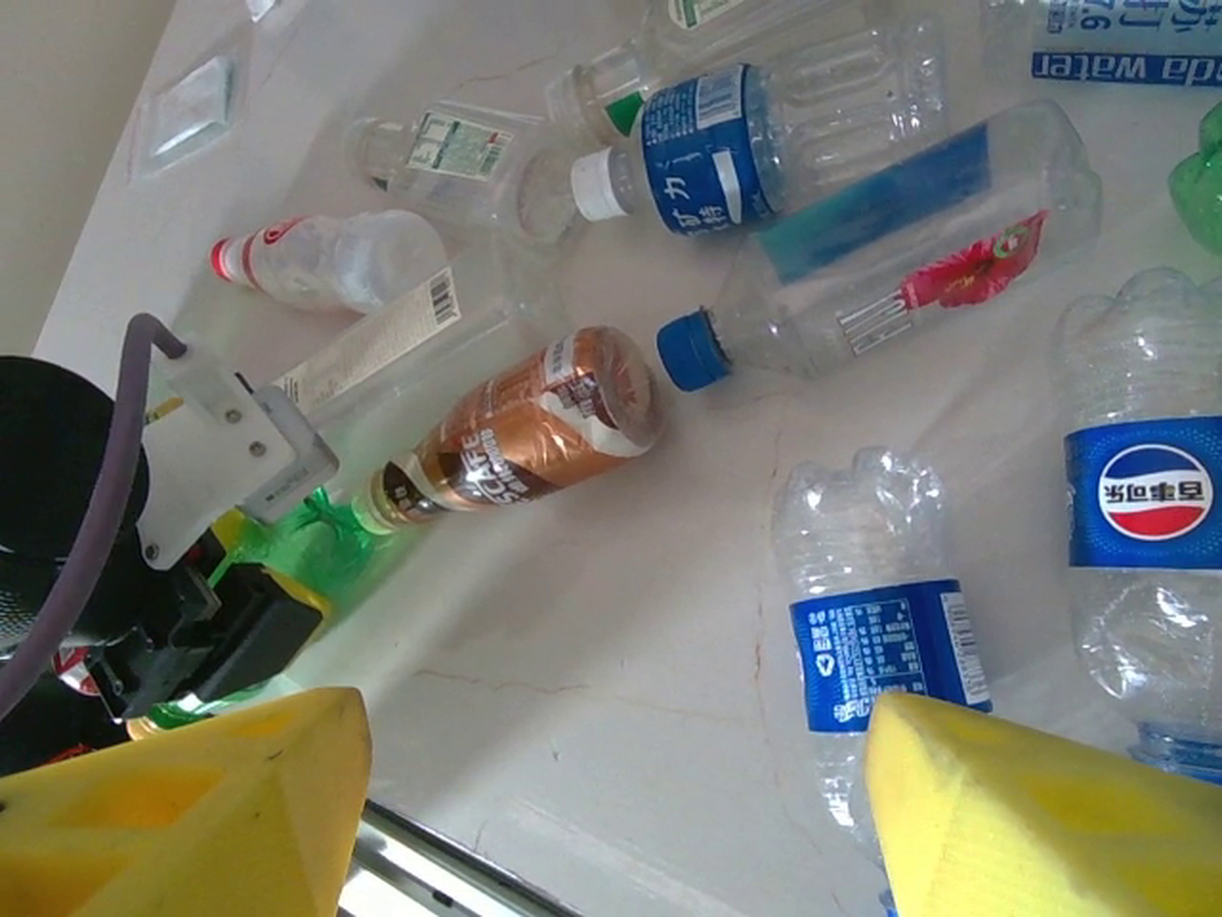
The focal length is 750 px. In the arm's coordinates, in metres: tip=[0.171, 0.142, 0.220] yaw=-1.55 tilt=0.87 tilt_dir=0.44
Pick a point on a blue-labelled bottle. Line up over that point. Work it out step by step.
Blue-labelled bottle: at (860, 533)
Spot straight below the gripper: (839, 711)
Offset right in the image ≈ 0.011 m
Offset up in the image ≈ 0.052 m
Image right, in the arm's axes = (cos(yaw), sin(yaw)) = (cos(-1.55), sin(-1.55)) = (0.021, -1.000)
Image up, in the arm's axes = (-sin(yaw), cos(yaw)) = (1.000, 0.021)
Move = offset right * image right + offset up * image up = 0.011 * (0.021, -1.000) + 0.052 * (1.000, 0.021) = (0.052, -0.010) m
Target = tip + move = (0.171, 0.142) + (0.052, -0.010) = (0.223, 0.132) m
Length of the move = sqrt(0.052^2 + (-0.010)^2) = 0.053 m
Lined up before moving (within 0.02 m)? 0.053 >= 0.02, so no
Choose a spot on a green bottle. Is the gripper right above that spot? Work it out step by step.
Green bottle: at (1194, 199)
Spot straight below the gripper: (839, 711)
Offset right in the image ≈ 0.122 m
Offset up in the image ≈ 0.161 m
Image right, in the arm's axes = (cos(yaw), sin(yaw)) = (cos(-1.55), sin(-1.55)) = (0.021, -1.000)
Image up, in the arm's axes = (-sin(yaw), cos(yaw)) = (1.000, 0.021)
Move = offset right * image right + offset up * image up = 0.122 * (0.021, -1.000) + 0.161 * (1.000, 0.021) = (0.164, -0.119) m
Target = tip + move = (0.171, 0.142) + (0.164, -0.119) = (0.335, 0.023) m
Length of the move = sqrt(0.164^2 + (-0.119)^2) = 0.203 m
Lined up (within 0.02 m)? 0.203 >= 0.02, so no
